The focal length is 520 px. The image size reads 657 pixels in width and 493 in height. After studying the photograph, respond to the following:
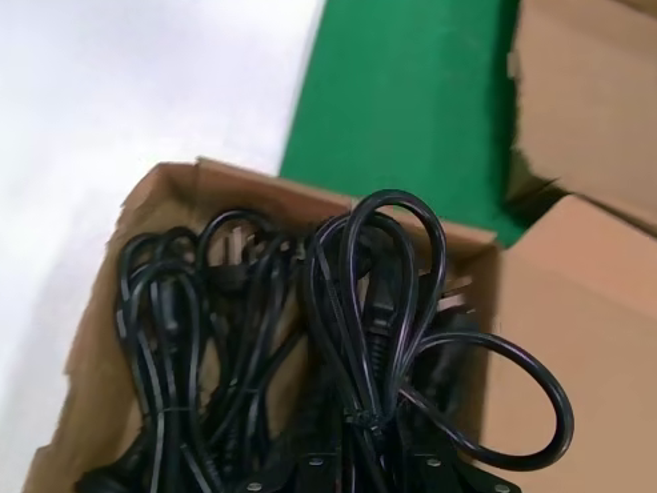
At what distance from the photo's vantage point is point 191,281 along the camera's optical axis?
0.28 m

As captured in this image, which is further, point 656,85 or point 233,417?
point 656,85

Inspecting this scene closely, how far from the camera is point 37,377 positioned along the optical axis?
0.28 m

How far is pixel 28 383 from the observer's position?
0.28m

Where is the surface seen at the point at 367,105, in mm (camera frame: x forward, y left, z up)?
(377, -28, 102)

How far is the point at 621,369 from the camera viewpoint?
339 millimetres

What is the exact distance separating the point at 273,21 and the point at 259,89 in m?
0.06

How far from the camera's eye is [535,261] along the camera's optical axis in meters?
0.32

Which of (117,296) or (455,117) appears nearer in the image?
(117,296)

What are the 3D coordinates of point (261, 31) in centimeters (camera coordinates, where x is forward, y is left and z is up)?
(37.6, 4.8, 15.6)

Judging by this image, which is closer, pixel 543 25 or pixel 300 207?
pixel 300 207

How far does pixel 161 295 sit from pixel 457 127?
9.70 inches

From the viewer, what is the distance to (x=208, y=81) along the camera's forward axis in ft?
1.17

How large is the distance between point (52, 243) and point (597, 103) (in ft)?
1.39

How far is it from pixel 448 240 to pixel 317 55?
17.0cm

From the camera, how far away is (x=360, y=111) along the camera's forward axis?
37.4 centimetres

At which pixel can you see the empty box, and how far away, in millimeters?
[623, 65], 449 millimeters

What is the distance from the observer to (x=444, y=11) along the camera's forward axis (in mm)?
419
